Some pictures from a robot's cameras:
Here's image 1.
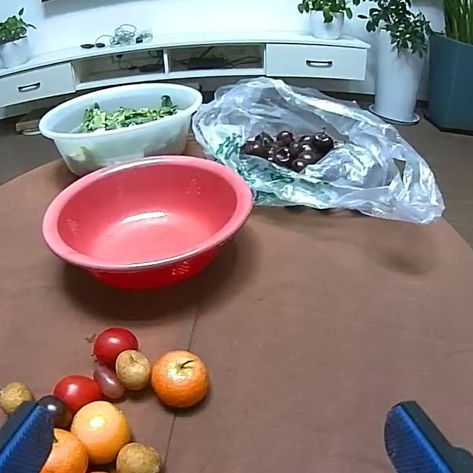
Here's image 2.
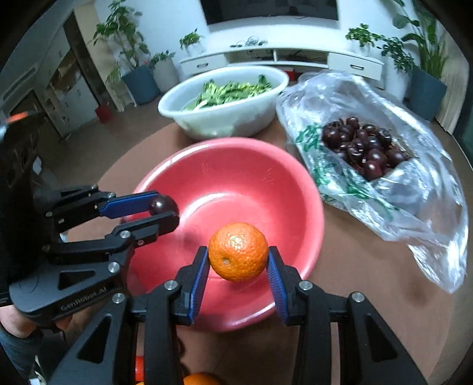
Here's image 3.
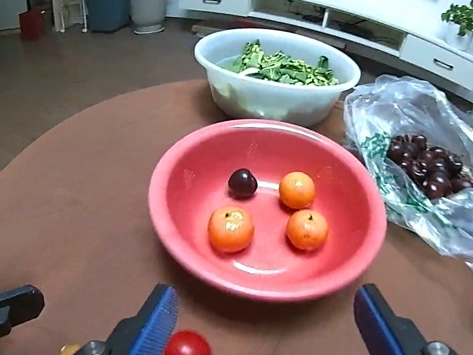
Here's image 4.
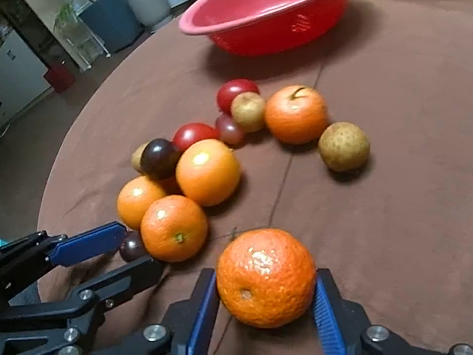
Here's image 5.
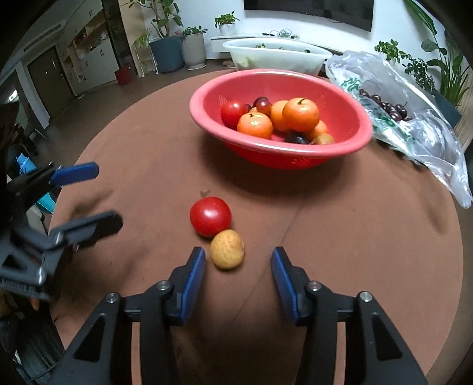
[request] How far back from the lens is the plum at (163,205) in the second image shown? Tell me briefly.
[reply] Its depth is about 14.0 cm.
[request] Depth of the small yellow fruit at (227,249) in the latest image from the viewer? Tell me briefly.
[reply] I'd say 11.3 cm.
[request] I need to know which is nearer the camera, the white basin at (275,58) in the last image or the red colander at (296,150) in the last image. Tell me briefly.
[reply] The red colander is nearer.
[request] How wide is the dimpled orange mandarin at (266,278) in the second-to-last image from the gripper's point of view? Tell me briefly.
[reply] Somewhere near 3.7 cm.
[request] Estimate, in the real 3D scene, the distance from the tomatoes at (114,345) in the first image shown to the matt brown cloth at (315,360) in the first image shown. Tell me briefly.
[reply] It comes to 14.7 cm.
